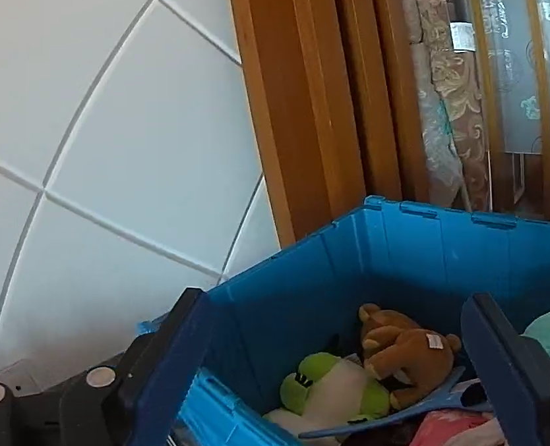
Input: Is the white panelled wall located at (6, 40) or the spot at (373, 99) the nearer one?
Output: I'd say the white panelled wall located at (6, 40).
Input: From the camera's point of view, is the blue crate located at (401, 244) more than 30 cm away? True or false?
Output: True.
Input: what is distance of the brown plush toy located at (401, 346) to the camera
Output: 47.0 cm.
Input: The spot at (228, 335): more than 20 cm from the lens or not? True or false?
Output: True.
